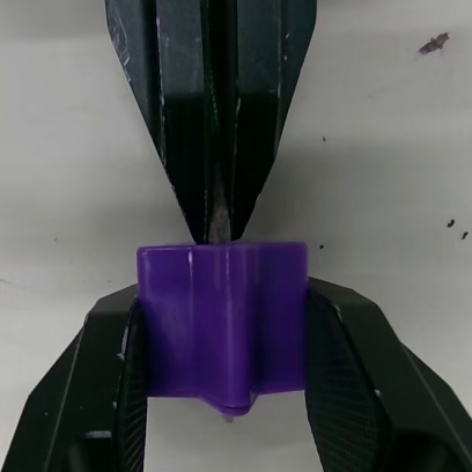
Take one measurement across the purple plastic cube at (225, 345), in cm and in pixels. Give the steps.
Physical size ~ 3.0 cm
Opposite edges: (221, 243), (228, 415)
Size in the image = sqrt((228 - 221)**2 + (415 - 243)**2) = 172 px
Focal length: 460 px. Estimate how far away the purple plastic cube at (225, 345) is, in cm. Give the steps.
Distance = focal length * physical size / size in the image = 460 * 3.0 / 172 = 8.0 cm
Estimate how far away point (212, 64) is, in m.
0.075
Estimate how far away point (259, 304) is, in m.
0.081
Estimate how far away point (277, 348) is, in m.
0.082
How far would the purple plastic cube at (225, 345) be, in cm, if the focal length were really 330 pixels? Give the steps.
Distance = focal length * physical size / size in the image = 330 * 3.0 / 172 = 5.8 cm
